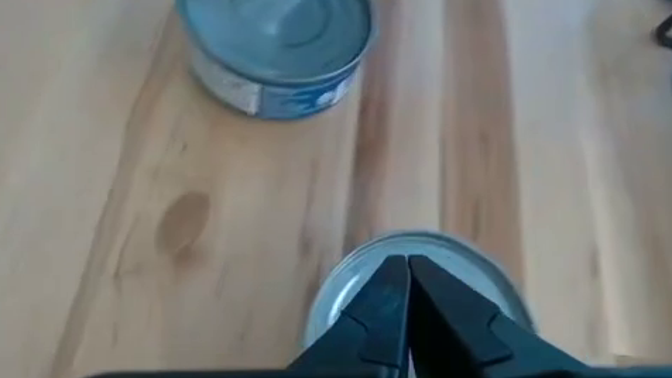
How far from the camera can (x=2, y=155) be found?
18.6 cm

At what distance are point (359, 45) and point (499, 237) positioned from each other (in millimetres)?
111

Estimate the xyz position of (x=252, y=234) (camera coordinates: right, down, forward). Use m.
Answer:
(-0.034, 0.019, 0.192)

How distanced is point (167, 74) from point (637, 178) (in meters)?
0.255

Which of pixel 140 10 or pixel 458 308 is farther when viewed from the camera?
pixel 140 10

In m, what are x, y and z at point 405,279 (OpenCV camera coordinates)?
(0.014, 0.018, 0.089)

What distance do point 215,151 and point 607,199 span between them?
0.667ft

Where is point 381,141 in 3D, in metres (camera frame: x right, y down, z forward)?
(0.023, -0.023, 0.224)

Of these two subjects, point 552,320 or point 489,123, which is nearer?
point 552,320

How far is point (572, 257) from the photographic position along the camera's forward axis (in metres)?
0.218

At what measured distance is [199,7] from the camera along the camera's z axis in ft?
0.641

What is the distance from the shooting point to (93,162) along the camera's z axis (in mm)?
192

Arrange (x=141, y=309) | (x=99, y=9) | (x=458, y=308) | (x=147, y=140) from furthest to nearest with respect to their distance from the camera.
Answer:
(x=99, y=9) → (x=147, y=140) → (x=141, y=309) → (x=458, y=308)

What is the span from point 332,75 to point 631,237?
177mm

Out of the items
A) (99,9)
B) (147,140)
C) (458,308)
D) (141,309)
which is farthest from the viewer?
(99,9)

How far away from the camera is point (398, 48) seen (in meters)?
0.252

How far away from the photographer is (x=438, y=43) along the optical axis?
10.25 inches

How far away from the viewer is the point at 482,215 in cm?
21.8

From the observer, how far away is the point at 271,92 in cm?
19.3

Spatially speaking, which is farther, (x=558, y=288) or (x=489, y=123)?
(x=489, y=123)

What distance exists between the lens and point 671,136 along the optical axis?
0.880 feet

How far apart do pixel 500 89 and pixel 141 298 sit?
0.682ft

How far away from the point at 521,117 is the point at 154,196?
191 millimetres
